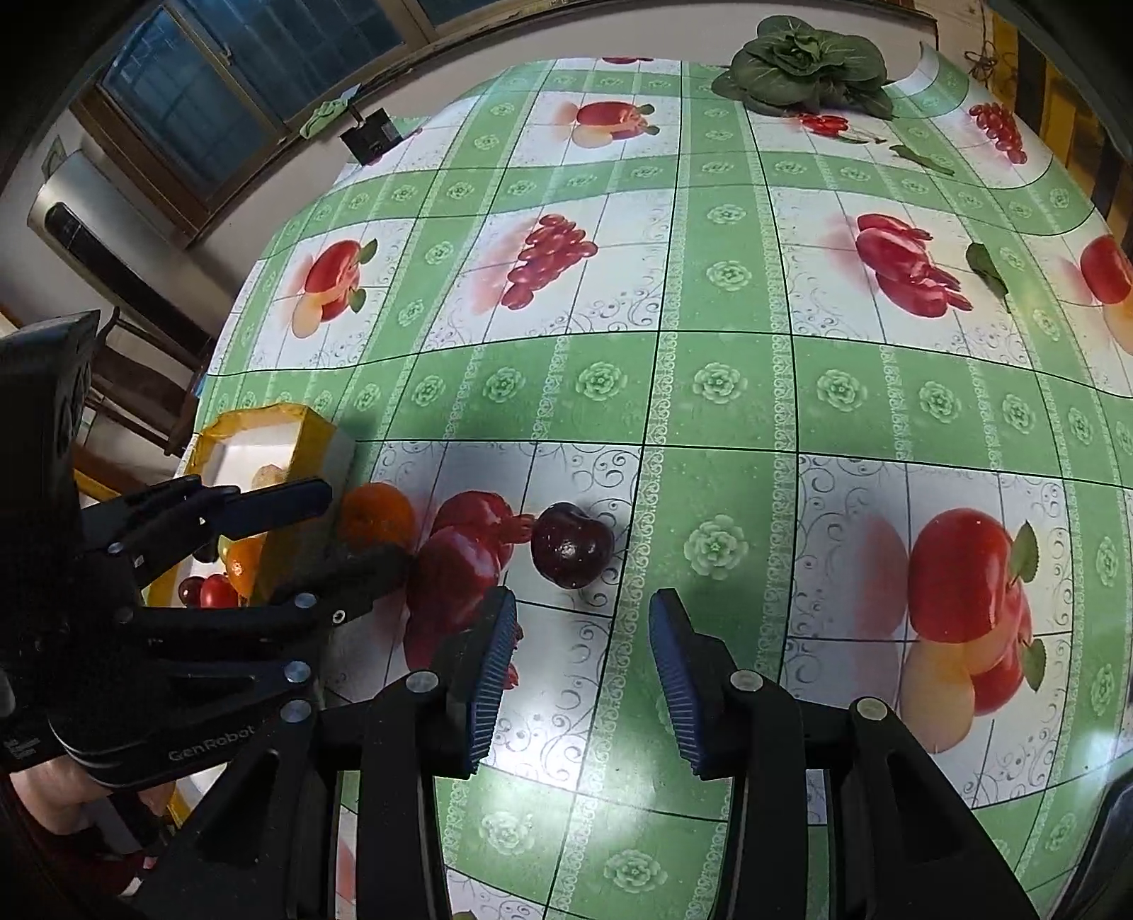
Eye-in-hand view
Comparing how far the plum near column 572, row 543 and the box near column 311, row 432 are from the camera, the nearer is the plum.
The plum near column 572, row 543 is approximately 3 cm in width.
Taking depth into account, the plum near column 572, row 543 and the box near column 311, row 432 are 15 cm apart.
